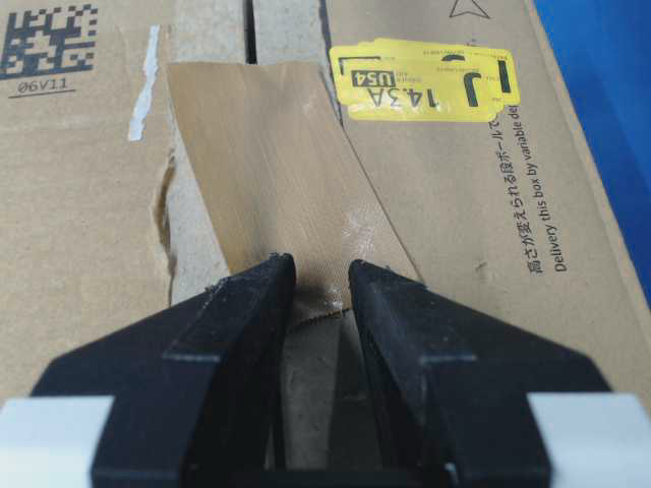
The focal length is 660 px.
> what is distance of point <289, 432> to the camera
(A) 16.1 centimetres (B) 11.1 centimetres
A
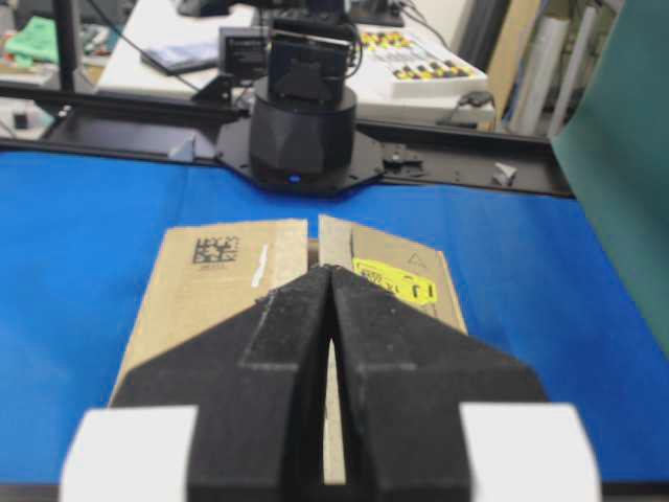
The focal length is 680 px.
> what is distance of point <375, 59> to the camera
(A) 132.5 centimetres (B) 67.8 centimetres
A
